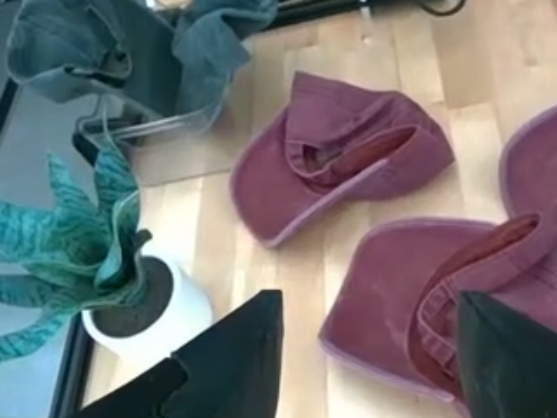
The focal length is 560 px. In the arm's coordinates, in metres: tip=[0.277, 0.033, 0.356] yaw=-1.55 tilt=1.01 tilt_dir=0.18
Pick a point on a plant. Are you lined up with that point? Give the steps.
Plant: at (75, 243)
Spot straight below the gripper: below the picture
Offset right in the picture ≈ -0.250 m
Offset up in the picture ≈ 0.192 m
Picture right, in the arm's axes = (cos(yaw), sin(yaw)) = (cos(-1.55), sin(-1.55)) = (0.021, -1.000)
Picture up, in the arm's axes = (-sin(yaw), cos(yaw)) = (1.000, 0.021)
Move = offset right · picture right + offset up · picture up = -0.250 · (0.021, -1.000) + 0.192 · (1.000, 0.021) = (0.187, 0.254) m
Target = tip + move = (0.277, 0.033) + (0.187, 0.254) = (0.464, 0.287) m
Length of the move = √(0.187² + 0.254²) = 0.315 m
Lined up (within 0.02 m)? 0.315 ≥ 0.02, so no
